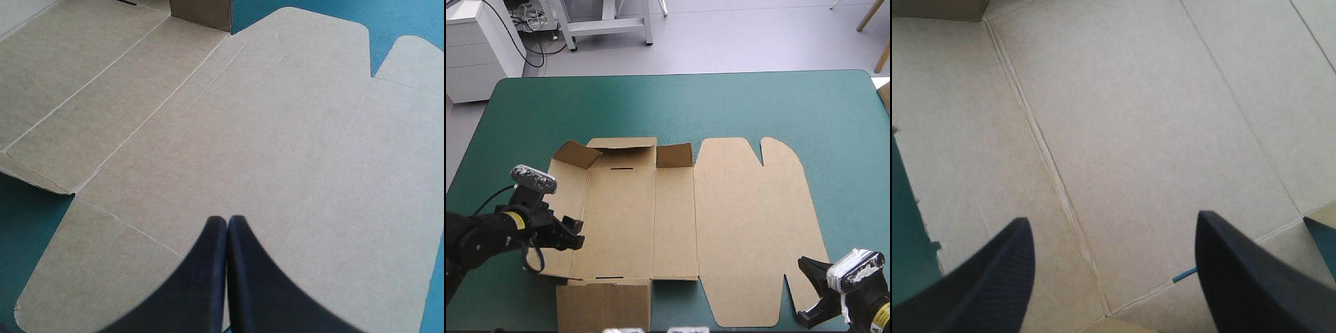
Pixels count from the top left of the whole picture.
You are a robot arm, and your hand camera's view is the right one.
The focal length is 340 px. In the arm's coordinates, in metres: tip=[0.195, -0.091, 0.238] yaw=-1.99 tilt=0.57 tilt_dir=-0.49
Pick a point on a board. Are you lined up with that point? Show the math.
Board: at (1135, 138)
Spot straight below the gripper: (1105, 228)
Error right in the image ≈ 0.027 m
Error up in the image ≈ 0.077 m
Image right, in the arm's axes = (cos(yaw), sin(yaw)) = (cos(-1.99), sin(-1.99)) = (-0.407, -0.913)
Image up, in the arm's axes = (-sin(yaw), cos(yaw)) = (0.913, -0.407)
Move = error right × image right + error up × image up = 0.027 × (-0.407, -0.913) + 0.077 × (0.913, -0.407) = (0.059, -0.056) m
New position = tip + move = (0.195, -0.091) + (0.059, -0.056) = (0.254, -0.147) m
Length of the move = √(0.059² + (-0.056)²) = 0.081 m
Lined up (within 0.02 m)? 0.081 ≥ 0.02, so no
